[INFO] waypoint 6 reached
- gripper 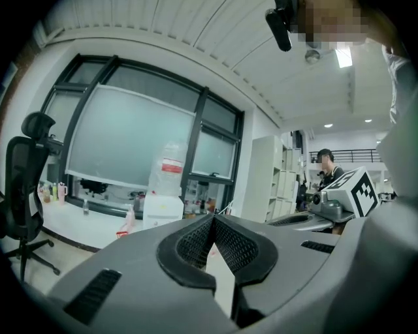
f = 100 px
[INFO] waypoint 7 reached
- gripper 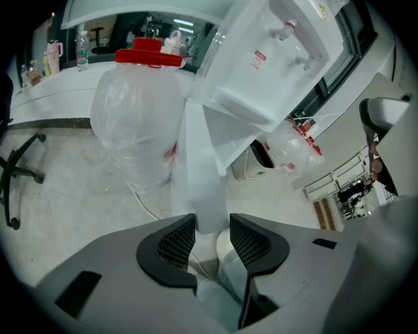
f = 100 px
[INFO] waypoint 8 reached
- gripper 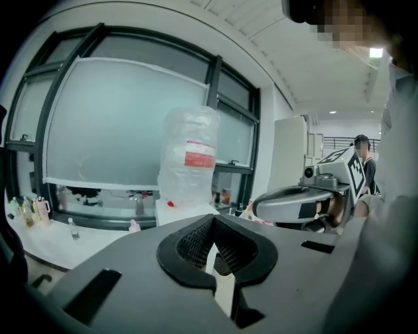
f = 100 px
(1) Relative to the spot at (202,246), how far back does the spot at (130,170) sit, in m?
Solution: 0.65m
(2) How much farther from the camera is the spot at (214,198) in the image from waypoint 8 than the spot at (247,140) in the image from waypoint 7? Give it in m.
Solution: 1.11m
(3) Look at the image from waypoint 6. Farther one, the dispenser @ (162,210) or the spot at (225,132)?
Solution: The spot at (225,132)
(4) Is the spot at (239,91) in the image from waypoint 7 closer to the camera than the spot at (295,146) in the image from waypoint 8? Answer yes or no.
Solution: Yes
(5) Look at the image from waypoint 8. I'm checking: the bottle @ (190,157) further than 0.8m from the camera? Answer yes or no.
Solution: No
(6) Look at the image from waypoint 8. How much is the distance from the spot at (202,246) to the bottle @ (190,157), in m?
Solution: 0.33m
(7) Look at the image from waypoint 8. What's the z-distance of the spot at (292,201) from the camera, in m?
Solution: 0.09m
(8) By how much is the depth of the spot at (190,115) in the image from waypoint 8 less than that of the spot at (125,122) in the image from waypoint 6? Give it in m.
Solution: 0.60m
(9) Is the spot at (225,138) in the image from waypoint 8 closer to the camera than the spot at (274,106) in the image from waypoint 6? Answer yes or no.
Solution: Yes
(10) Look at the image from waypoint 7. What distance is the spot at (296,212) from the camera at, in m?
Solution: 0.85m
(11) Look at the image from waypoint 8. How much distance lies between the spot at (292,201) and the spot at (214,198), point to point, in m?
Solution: 1.53m
